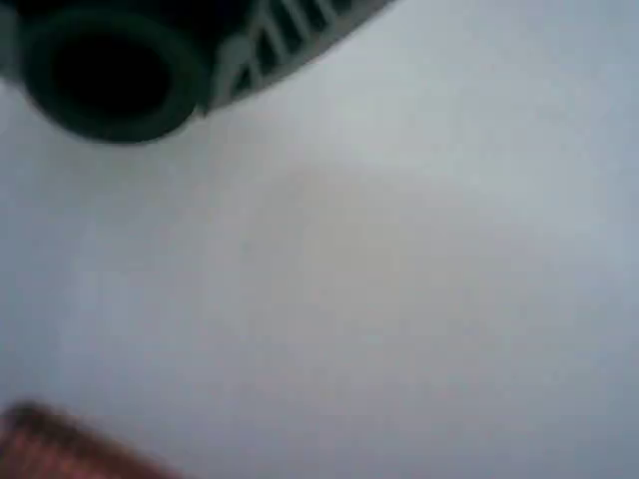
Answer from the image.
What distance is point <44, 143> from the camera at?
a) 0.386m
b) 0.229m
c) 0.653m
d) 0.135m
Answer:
d
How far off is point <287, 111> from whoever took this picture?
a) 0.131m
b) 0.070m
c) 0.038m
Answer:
a
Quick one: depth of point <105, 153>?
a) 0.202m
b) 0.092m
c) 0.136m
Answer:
c
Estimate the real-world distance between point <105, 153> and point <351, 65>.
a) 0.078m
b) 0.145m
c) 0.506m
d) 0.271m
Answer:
a
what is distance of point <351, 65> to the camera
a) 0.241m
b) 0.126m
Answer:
b
